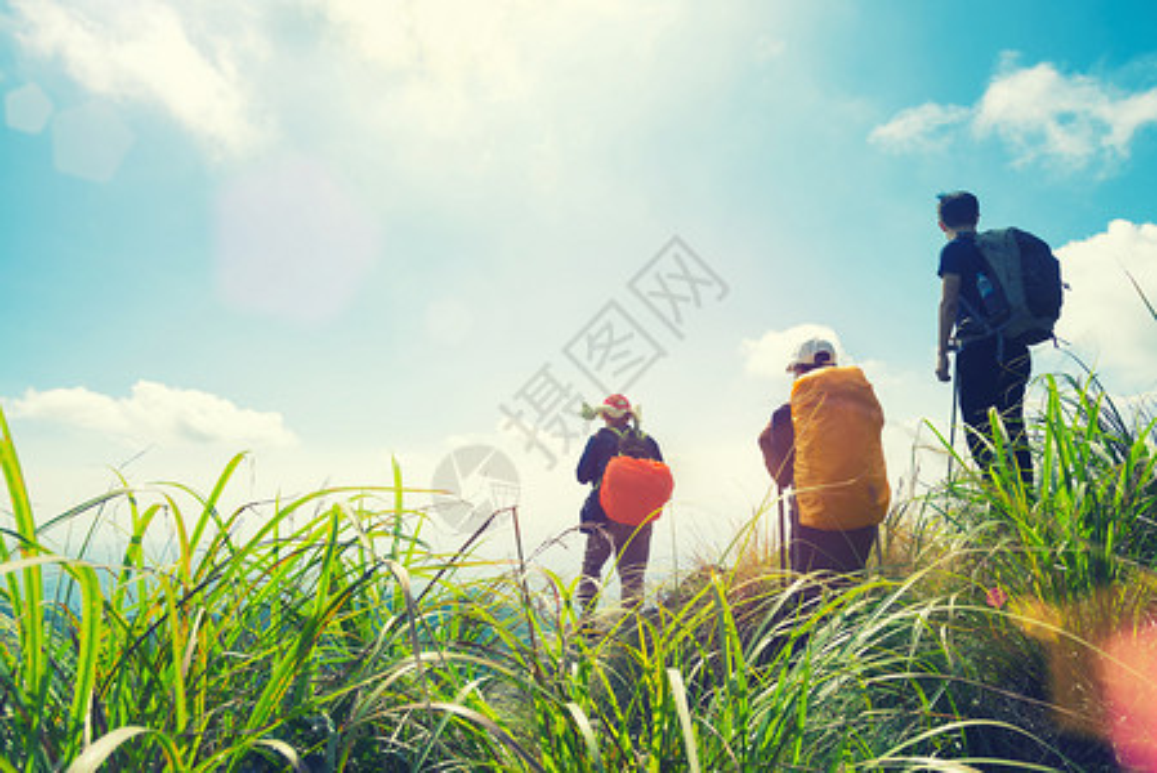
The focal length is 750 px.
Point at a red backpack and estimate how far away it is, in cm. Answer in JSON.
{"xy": [635, 483], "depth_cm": 493.5}
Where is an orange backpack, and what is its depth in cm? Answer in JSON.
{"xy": [838, 452], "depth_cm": 332.6}
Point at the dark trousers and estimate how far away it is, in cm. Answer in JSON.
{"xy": [995, 390], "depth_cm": 385.1}
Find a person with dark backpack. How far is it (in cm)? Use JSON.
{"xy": [993, 323], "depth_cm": 388.8}
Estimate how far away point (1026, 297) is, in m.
3.793
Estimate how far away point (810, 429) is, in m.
3.397
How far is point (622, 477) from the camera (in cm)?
492.1
